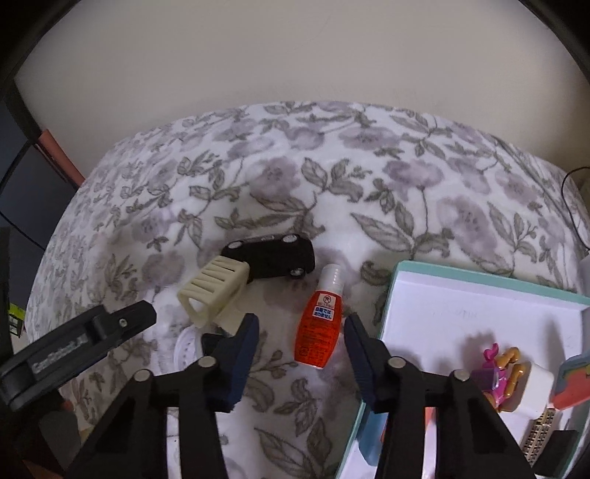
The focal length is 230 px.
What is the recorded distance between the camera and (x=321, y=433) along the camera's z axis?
0.416 feet

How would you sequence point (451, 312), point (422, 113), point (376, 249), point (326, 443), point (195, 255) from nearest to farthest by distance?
point (326, 443)
point (451, 312)
point (376, 249)
point (195, 255)
point (422, 113)

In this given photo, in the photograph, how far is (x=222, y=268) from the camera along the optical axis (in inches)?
6.29

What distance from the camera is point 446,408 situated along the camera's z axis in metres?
0.053

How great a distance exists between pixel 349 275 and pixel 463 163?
21.1 cm

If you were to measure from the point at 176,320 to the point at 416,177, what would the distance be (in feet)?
0.919

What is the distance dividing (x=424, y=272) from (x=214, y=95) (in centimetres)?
48.7

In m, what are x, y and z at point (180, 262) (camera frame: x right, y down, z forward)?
(-0.123, 0.003, 0.212)

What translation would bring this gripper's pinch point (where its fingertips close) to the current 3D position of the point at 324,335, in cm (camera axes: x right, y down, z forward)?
(1.5, 1.3, 1.4)

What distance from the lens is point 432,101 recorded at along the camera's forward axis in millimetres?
249

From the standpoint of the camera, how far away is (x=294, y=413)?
13.7cm

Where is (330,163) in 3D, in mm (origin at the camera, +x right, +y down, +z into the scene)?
(35, -108, 235)

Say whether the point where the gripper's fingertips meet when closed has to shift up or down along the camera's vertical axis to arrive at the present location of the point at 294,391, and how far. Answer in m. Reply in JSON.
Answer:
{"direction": "down", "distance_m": 0.059}

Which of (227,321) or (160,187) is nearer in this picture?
(227,321)

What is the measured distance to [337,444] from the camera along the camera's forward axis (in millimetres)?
120

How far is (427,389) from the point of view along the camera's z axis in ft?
0.207

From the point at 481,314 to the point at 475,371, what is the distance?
0.047 metres

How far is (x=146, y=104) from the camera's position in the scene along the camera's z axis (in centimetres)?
39.2

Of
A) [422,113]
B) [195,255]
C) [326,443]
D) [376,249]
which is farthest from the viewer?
[422,113]

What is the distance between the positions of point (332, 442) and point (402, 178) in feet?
0.813

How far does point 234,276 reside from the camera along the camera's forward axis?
0.151 meters

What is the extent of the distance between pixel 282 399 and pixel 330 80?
42.4 centimetres

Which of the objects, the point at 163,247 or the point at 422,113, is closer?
the point at 163,247

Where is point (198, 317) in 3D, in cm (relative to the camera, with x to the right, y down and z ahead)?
(-7.1, 4.0, 14.5)

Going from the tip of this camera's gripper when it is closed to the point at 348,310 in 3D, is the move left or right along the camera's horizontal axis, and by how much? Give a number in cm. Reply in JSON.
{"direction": "right", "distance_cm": 3.6}

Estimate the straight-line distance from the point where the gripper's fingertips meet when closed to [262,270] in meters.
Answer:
0.061

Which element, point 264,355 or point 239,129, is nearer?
point 264,355
